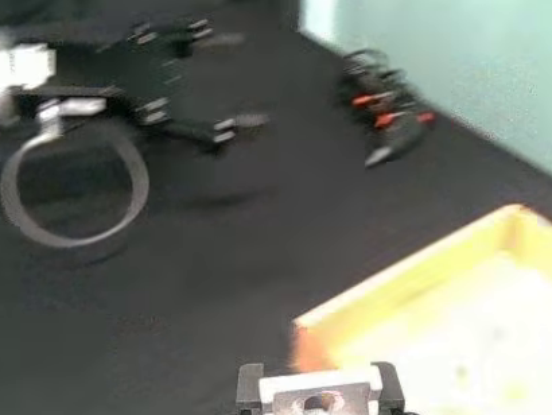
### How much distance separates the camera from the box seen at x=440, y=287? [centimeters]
36.1

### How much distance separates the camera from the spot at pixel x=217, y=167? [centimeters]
45.6

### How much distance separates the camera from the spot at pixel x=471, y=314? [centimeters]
34.5

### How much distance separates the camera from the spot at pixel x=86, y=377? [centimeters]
28.9

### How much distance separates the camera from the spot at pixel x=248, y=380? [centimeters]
15.1

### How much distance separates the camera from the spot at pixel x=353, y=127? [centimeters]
53.2

